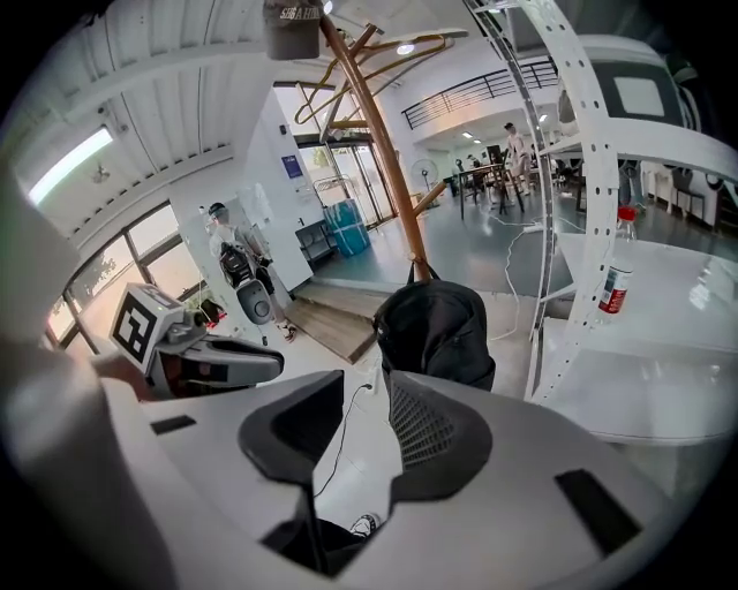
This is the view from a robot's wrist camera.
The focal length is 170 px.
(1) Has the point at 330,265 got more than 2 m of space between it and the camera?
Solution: yes
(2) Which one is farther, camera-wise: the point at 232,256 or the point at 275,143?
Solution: point at 275,143
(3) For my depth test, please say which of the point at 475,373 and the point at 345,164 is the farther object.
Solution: point at 345,164
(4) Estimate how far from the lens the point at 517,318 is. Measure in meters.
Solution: 0.86
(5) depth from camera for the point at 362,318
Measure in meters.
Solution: 1.48
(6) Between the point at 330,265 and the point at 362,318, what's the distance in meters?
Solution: 1.66
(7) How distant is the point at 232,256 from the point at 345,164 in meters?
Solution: 3.63
